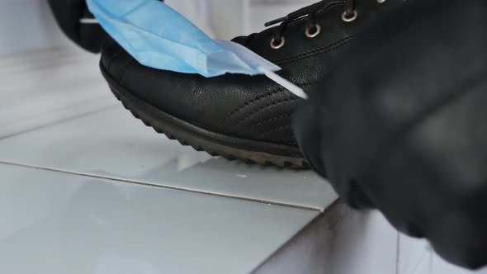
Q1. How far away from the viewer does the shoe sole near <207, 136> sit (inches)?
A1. 19.8

